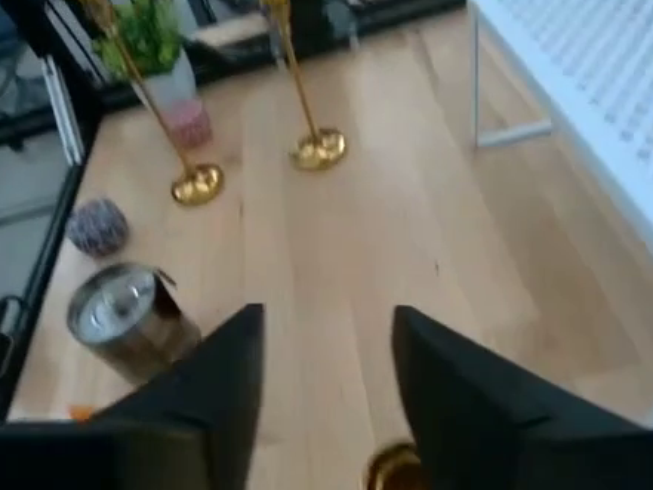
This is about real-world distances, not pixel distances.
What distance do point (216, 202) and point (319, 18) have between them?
31.0 cm

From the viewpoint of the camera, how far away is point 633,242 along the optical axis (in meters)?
0.392

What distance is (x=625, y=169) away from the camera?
0.805 feet

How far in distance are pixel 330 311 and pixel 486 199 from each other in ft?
0.585

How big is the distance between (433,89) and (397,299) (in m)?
0.290

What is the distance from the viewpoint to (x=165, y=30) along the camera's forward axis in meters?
0.581

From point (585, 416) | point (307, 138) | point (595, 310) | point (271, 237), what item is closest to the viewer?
point (585, 416)

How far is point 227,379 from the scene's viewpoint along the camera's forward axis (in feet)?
0.221

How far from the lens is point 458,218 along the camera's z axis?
0.444m

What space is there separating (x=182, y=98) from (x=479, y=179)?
0.408 meters

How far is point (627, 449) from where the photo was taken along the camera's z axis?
4.5 cm

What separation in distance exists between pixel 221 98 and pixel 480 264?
1.451 ft

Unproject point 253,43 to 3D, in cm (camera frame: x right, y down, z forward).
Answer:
(-10.9, -29.8, 70.2)

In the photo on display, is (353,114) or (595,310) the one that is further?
(353,114)

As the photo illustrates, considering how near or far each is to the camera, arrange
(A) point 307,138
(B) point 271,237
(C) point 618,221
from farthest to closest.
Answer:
(A) point 307,138 → (B) point 271,237 → (C) point 618,221

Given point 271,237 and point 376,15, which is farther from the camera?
point 376,15

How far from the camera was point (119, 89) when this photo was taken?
0.715 meters

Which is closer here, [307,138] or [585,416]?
[585,416]

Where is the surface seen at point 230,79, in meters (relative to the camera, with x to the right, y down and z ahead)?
(-0.143, -0.245, 0.698)

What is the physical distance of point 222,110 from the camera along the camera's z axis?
65.0cm

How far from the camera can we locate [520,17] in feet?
1.145

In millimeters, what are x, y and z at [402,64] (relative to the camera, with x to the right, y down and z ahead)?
(95, -230, 619)

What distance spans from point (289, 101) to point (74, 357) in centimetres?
39.8
